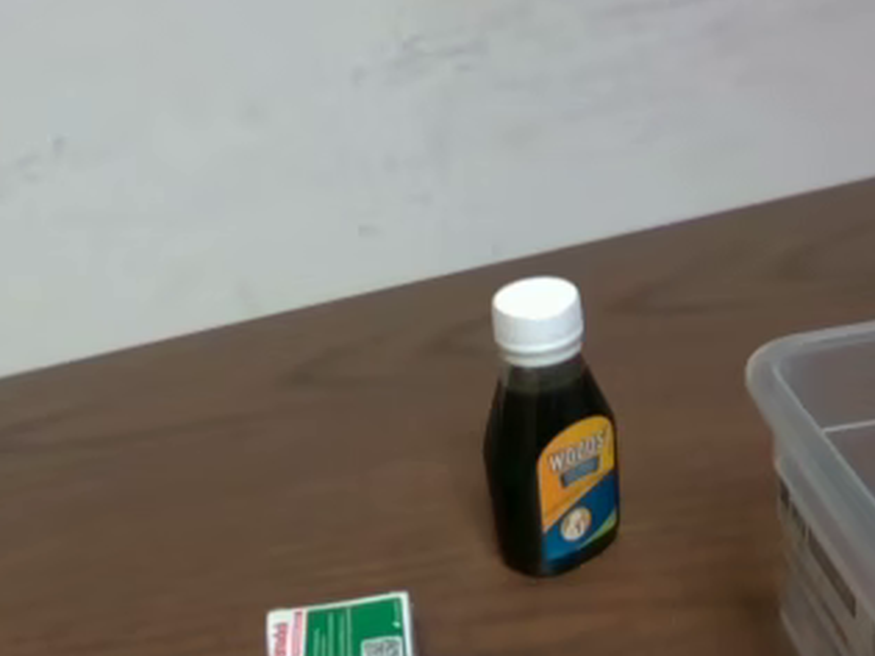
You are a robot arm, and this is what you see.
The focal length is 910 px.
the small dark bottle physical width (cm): 5
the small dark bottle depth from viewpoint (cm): 32
